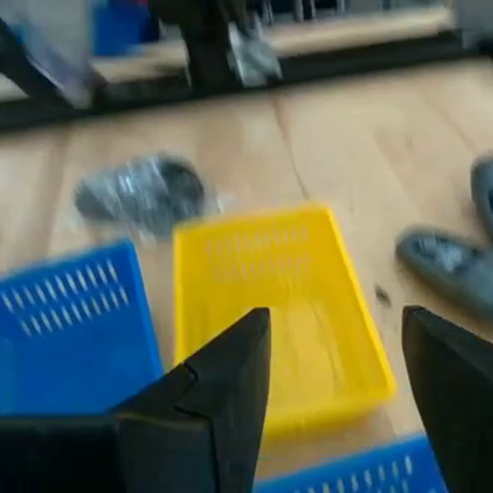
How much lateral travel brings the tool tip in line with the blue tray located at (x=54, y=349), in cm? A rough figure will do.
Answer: Left 18 cm.
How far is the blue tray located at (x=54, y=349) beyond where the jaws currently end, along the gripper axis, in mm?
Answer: ~175 mm.
